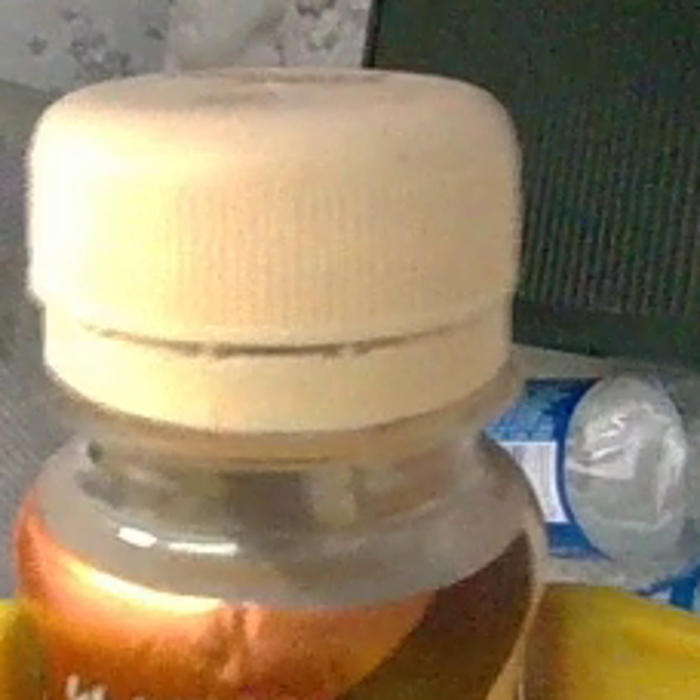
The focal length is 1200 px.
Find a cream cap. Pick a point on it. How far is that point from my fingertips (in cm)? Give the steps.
Where the fingertips would meet: pixel (285, 648), depth ≈ 9.3 cm
Cream cap: pixel (274, 244), depth ≈ 6.9 cm
Forward = object depth - fingertip depth = 6.9 - 9.3 = -2.4 cm
Right of the fingertips ≈ -0.1 cm
Down from the fingertips ≈ -3.3 cm
Straight-line distance = sqrt(forward^2 + right^2 + down^2) = sqrt((-2.4)^2 + (-0.1)^2 + (-3.3)^2) = 4.1 cm
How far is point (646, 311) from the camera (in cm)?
32.1
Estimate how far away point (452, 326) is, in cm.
7.4
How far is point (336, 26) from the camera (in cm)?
62.6
